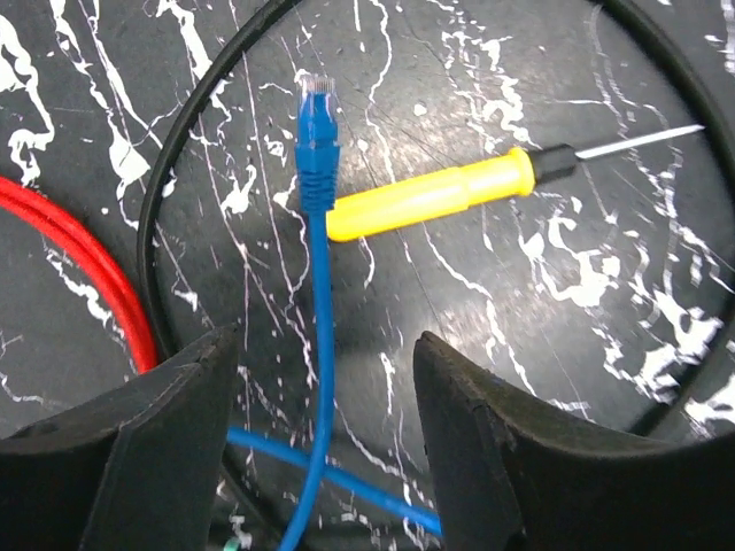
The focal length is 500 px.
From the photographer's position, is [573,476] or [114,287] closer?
[573,476]

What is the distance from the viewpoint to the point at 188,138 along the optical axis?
19.9cm

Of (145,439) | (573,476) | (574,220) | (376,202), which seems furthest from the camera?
(574,220)

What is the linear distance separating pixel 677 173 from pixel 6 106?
277 millimetres

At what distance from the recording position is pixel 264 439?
199 mm

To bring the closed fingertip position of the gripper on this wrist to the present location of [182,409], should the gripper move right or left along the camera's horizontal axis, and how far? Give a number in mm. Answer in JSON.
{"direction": "left", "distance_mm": 22}

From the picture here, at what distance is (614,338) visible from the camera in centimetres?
22.0

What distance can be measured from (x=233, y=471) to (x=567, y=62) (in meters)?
0.223

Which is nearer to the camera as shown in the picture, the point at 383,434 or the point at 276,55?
the point at 276,55

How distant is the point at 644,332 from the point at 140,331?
0.700 ft

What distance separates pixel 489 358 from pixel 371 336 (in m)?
0.052

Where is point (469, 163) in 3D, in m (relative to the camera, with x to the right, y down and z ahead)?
(0.041, -0.046, 0.207)

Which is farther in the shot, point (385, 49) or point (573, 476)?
point (385, 49)

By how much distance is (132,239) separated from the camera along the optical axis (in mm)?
203

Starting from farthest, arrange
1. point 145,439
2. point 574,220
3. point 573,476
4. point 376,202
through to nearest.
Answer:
point 574,220 → point 376,202 → point 145,439 → point 573,476

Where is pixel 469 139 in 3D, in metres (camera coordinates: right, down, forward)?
(0.041, -0.055, 0.205)

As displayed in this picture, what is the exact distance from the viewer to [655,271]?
21.7 cm

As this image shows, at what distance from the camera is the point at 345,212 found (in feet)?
0.627

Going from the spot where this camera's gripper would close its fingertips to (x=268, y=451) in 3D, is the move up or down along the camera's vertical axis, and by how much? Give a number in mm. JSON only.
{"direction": "down", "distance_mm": 52}

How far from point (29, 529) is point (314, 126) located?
0.129 m

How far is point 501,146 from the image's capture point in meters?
0.207

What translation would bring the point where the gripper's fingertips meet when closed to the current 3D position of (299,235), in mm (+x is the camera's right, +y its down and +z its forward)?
(-15, -36, 58)

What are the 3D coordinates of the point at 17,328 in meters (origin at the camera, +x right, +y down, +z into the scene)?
(-0.153, 0.023, 0.205)

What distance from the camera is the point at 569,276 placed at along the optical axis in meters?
0.215

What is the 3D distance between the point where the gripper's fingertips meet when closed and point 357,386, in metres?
0.074

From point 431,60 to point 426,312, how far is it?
103mm

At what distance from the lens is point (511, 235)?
21.2 cm
